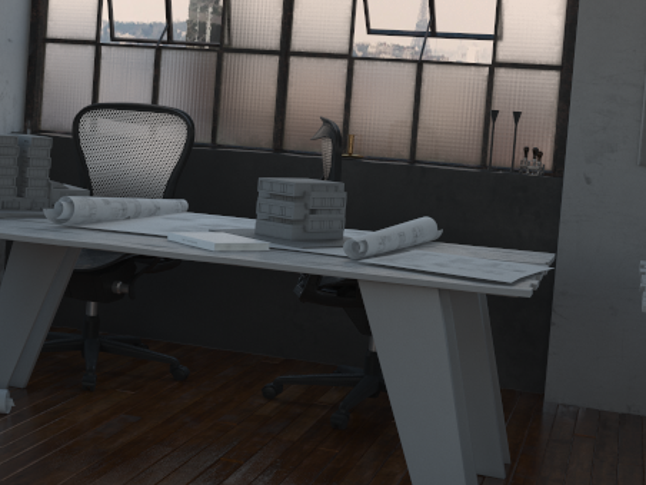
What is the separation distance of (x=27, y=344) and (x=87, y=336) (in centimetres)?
45

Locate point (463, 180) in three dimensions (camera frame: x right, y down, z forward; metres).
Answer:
(0.59, -0.26, 5.44)

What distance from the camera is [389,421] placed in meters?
4.69

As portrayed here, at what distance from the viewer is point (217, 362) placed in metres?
5.44

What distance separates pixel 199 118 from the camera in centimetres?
584

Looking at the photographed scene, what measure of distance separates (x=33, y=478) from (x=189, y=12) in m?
2.93

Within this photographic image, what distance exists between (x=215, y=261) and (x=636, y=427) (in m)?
2.25

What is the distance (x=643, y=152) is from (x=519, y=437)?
126 centimetres

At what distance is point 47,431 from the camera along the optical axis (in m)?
4.10

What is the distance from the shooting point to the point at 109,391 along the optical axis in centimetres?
473

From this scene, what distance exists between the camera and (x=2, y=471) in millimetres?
3628

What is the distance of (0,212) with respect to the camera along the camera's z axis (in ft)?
13.0

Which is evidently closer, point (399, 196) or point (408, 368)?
point (408, 368)

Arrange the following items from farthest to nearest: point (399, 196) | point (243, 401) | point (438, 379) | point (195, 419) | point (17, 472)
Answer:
point (399, 196) → point (243, 401) → point (195, 419) → point (17, 472) → point (438, 379)

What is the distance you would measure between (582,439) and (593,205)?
3.21ft

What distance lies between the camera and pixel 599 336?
520 cm

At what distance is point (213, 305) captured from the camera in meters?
5.73

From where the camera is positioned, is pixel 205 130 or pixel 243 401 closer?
pixel 243 401

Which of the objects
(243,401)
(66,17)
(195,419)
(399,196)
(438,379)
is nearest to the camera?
(438,379)

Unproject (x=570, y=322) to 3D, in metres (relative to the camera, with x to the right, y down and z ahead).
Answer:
(0.98, 0.32, 5.22)

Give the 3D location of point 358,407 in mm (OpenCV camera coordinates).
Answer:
(127, 618, 4861)

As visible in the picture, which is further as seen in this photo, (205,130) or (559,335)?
(205,130)

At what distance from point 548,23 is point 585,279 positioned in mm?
1102
